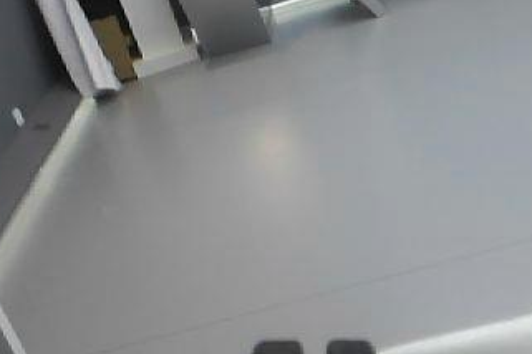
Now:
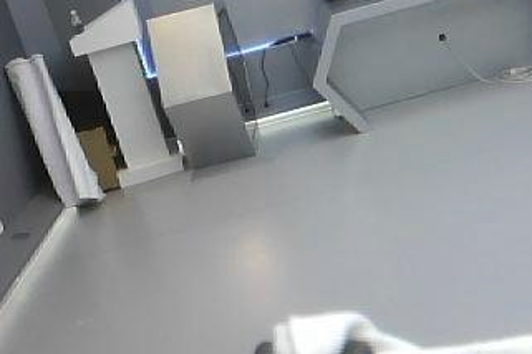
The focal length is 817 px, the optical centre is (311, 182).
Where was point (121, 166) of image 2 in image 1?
[136, 56]
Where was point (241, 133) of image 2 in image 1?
[255, 19]
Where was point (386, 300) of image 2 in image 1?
[406, 182]
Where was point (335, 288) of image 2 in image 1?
[355, 172]
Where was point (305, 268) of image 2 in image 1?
[324, 153]
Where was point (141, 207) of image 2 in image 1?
[158, 98]
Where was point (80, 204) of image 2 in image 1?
[98, 95]
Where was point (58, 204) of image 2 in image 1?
[76, 95]
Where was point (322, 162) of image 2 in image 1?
[338, 48]
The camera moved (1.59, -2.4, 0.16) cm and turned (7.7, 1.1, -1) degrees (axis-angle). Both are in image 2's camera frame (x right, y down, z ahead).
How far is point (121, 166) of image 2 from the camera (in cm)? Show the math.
Same point in image 1: (136, 56)
Lens distortion: small
Corrected for the turn = (136, 56) rotated by (-7.7, -1.1, 1) degrees = (123, 163)
Parallax in y = 163 - 166 = -3 px, too small to triangulate
Estimated depth ≈ 586.5 cm
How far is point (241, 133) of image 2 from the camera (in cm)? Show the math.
Same point in image 1: (255, 19)
Lens distortion: small
Corrected for the turn = (255, 19) rotated by (-7.7, -1.1, 1) degrees = (242, 130)
Parallax in y = 130 - 133 = -3 px, too small to triangulate
Estimated depth ≈ 551.3 cm
